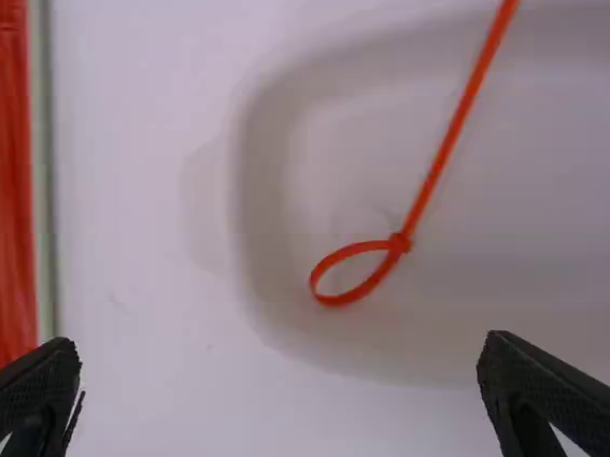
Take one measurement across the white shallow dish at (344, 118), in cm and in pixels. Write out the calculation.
Physical size ≈ 17.3 cm
Opposite edges: (426, 19), (426, 384)
Size in pixels = 384 - 19 = 365 px
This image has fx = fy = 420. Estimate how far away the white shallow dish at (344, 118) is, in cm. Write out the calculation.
Depth = focal length · physical size / size in pixels = 420 · 17.3 / 365 = 19.9 cm
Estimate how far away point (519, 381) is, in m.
0.080
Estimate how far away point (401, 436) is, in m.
0.204
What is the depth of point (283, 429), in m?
0.228
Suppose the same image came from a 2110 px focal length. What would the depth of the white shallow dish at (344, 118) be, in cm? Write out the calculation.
Depth = focal length · physical size / size in pixels = 2110 · 17.3 / 365 = 100.0 cm
